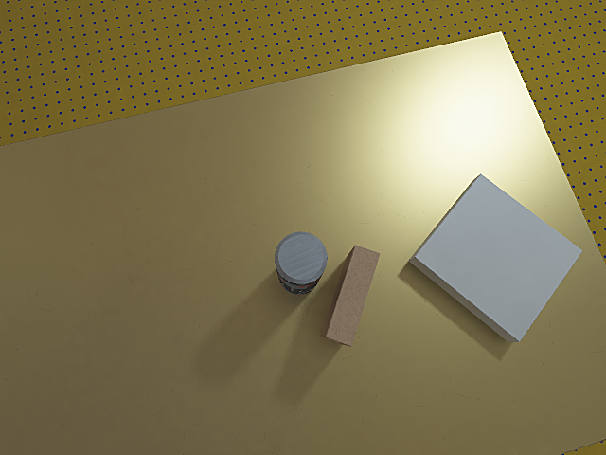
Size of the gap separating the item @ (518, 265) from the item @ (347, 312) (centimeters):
5.4
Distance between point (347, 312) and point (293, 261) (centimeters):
9.1
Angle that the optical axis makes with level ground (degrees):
76
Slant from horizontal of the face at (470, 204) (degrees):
0
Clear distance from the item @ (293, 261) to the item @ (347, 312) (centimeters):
2.4
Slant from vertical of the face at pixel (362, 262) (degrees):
90
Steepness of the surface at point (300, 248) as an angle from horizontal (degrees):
0
